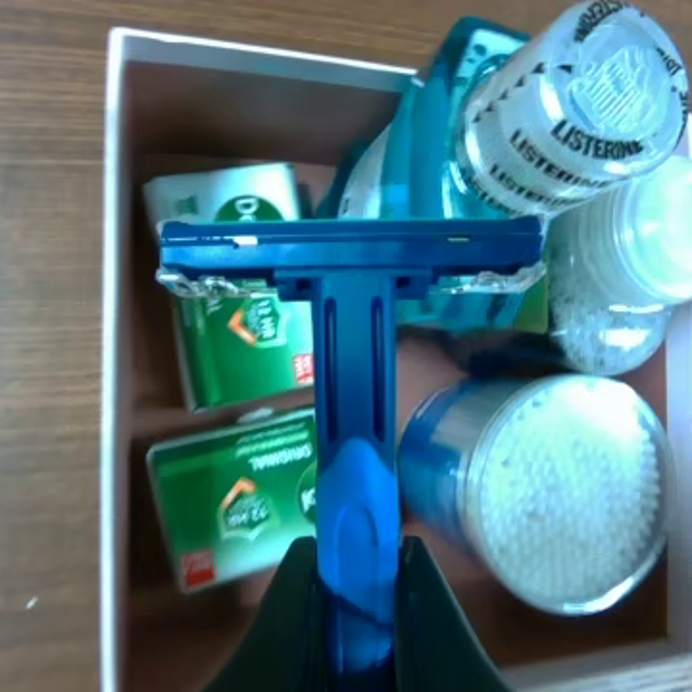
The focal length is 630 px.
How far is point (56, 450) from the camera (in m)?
0.24
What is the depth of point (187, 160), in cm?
25.3
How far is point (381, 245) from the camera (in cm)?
7.2
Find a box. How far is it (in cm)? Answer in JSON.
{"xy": [233, 473], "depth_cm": 22.8}
